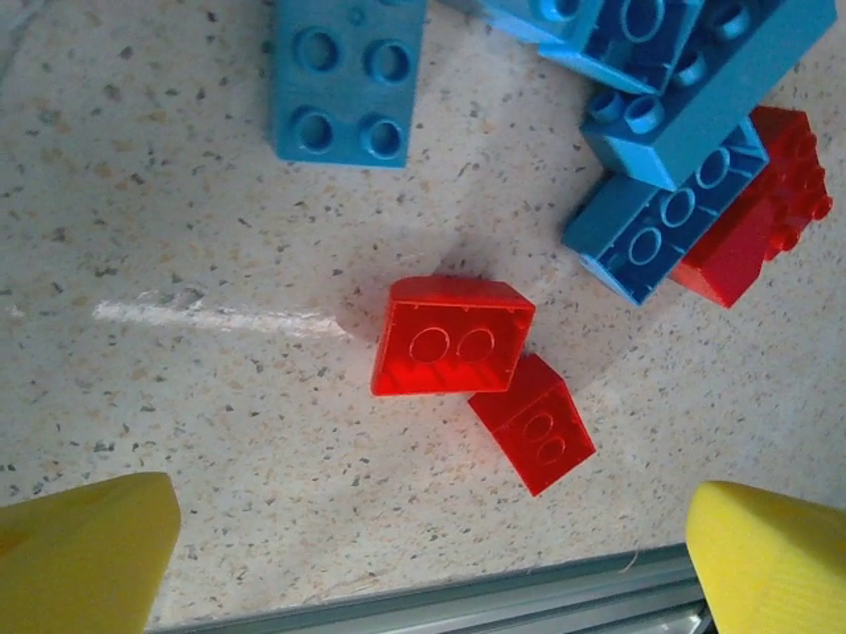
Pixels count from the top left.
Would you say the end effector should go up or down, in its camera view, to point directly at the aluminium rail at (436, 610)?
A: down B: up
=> A
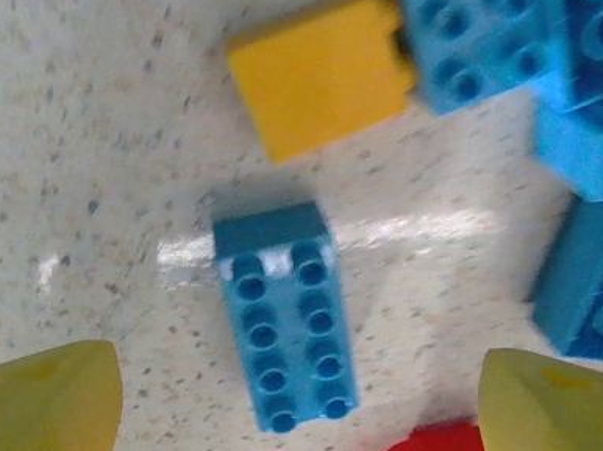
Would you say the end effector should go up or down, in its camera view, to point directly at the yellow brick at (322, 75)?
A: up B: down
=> A
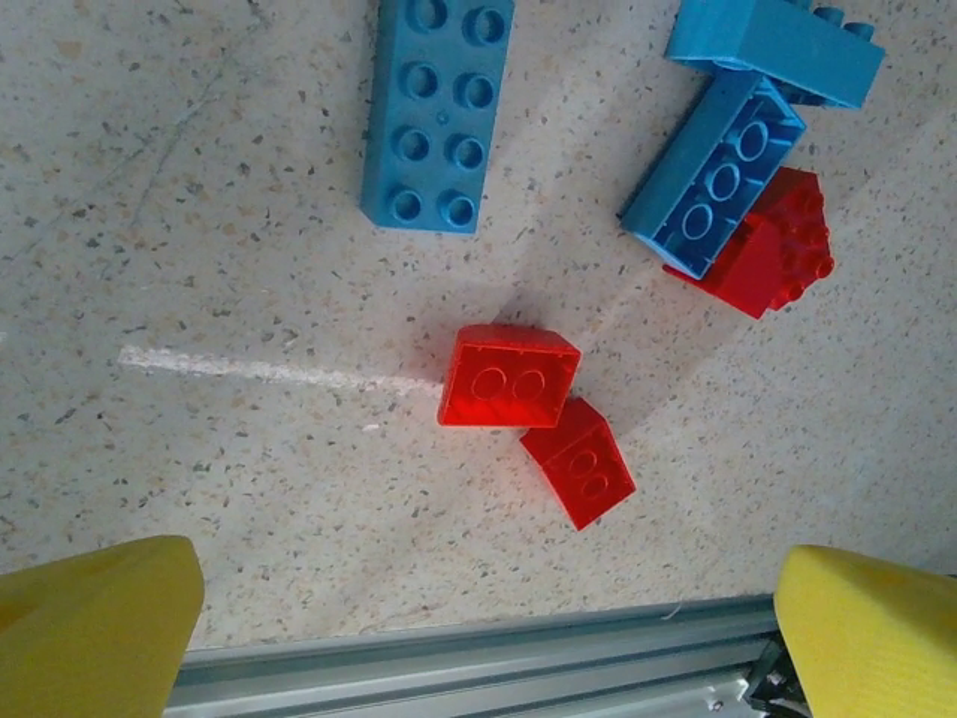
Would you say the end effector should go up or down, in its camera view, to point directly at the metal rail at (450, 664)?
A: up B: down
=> B
